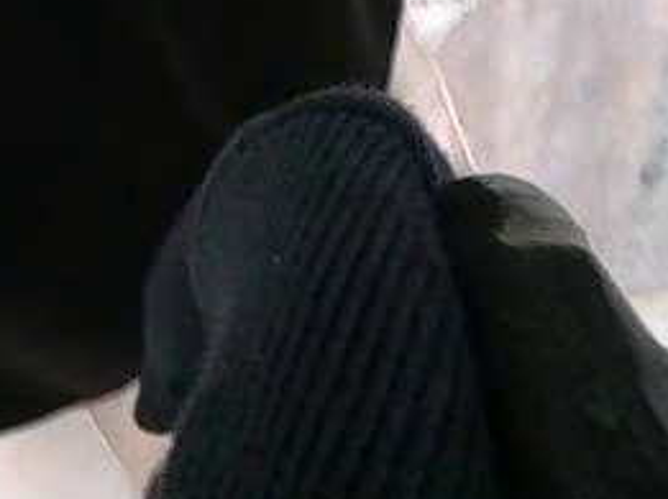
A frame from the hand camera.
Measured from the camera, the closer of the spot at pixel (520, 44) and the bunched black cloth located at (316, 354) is the bunched black cloth located at (316, 354).
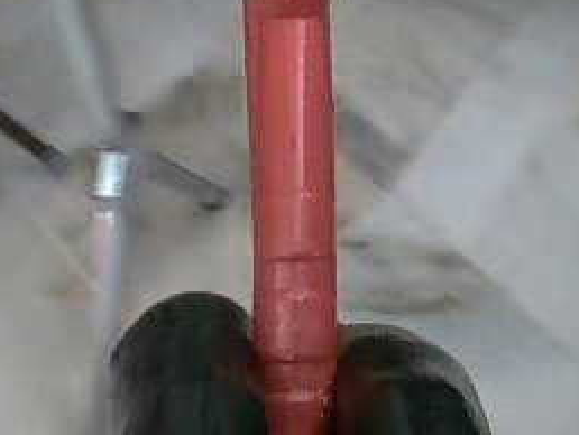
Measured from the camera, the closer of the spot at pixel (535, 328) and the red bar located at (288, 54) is the red bar located at (288, 54).
